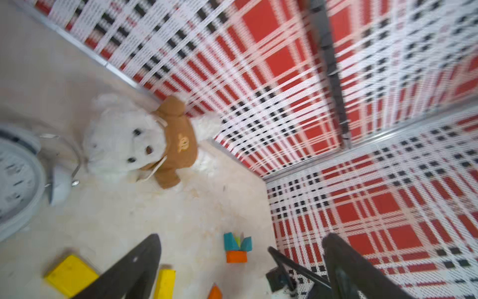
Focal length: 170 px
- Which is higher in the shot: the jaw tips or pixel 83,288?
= the jaw tips
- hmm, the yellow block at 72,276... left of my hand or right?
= left
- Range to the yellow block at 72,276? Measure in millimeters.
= 215
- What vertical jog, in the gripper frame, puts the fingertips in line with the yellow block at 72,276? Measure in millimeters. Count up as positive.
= -147
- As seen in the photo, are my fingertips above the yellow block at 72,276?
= yes
